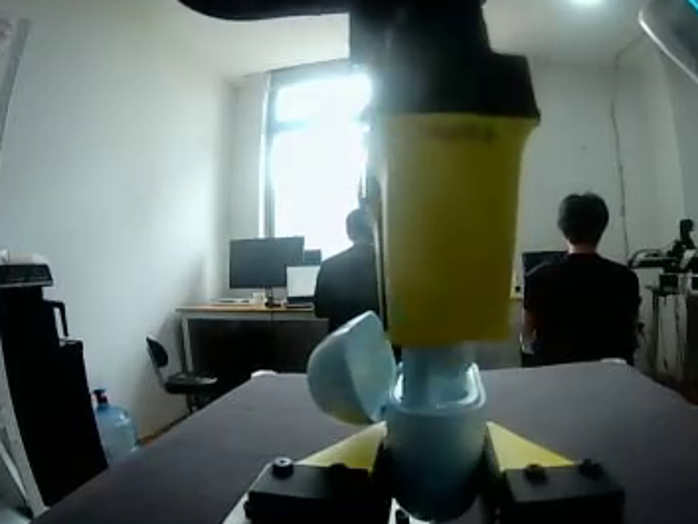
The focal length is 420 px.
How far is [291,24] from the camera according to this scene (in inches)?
93.70

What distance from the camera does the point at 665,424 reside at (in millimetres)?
339

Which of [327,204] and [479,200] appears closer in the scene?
[479,200]

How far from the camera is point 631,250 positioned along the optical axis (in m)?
2.543

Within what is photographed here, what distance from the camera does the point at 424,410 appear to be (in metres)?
0.082

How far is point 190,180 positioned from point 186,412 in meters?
1.528

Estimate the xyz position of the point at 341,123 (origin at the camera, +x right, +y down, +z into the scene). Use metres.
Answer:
(-0.083, -1.008, 2.941)

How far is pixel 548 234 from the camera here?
2.683m

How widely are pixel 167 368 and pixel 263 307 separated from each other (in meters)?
0.793

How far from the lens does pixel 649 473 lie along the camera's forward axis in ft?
0.848

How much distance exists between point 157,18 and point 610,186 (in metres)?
3.332

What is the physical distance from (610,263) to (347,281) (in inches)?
43.51

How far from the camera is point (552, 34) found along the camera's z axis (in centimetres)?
232.7

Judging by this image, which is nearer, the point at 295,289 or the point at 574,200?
the point at 574,200

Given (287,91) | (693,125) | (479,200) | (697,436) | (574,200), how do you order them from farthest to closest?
(287,91) > (693,125) > (574,200) > (697,436) > (479,200)

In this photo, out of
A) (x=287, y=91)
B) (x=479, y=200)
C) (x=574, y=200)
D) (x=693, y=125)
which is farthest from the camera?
(x=287, y=91)

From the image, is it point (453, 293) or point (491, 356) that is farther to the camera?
point (491, 356)

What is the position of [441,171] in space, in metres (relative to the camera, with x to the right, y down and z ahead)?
(0.015, -0.015, 0.068)

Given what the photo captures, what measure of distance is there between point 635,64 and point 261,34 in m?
2.832

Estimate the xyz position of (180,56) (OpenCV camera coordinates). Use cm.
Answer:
(-121.3, -137.6, 244.5)

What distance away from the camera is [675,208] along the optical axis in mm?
2252

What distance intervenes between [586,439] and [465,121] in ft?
1.385

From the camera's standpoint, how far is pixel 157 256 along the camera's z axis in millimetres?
2374
